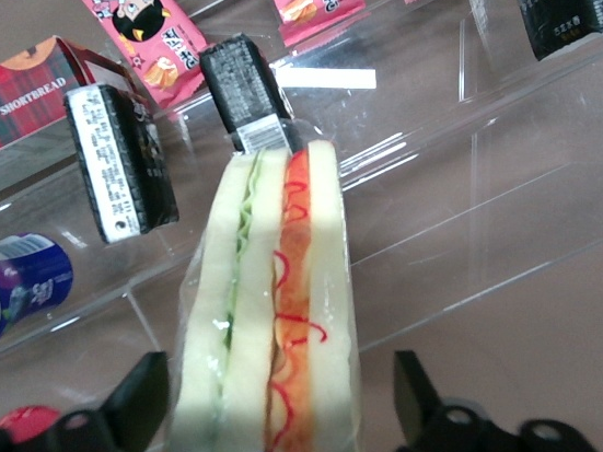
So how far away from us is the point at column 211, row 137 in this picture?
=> The point at column 211, row 137 sits about 32.7 cm away.
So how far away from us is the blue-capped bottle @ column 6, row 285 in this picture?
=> The blue-capped bottle @ column 6, row 285 sits about 20.5 cm away.
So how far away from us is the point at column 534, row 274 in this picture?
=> The point at column 534, row 274 sits about 33.8 cm away.
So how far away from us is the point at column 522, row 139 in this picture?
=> The point at column 522, row 139 sits about 32.5 cm away.
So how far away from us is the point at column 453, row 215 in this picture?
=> The point at column 453, row 215 sits about 33.5 cm away.
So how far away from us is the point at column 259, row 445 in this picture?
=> The point at column 259, row 445 sits about 11.2 cm away.
